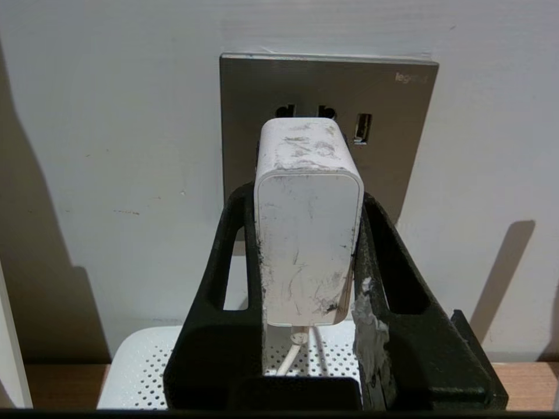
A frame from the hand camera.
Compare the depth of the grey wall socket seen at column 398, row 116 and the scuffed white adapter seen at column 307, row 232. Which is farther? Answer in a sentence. Depth comparison of the grey wall socket seen at column 398, row 116 and the scuffed white adapter seen at column 307, row 232: the farther is the grey wall socket.
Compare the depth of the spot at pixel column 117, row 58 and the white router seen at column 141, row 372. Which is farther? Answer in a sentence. Depth comparison of the spot at pixel column 117, row 58 and the white router seen at column 141, row 372: the farther is the white router seen at column 141, row 372.
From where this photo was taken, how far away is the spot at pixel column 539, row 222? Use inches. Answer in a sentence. From the lens, the spot at pixel column 539, row 222 is about 8.0 inches away.
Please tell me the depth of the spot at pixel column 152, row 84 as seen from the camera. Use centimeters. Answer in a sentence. The spot at pixel column 152, row 84 has a depth from the camera of 15.8 centimeters.
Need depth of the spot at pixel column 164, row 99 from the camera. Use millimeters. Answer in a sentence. The range from the camera to the spot at pixel column 164, row 99 is 161 millimeters.
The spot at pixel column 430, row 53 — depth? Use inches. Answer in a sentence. Along the camera's viewing axis, the spot at pixel column 430, row 53 is 6.2 inches out.
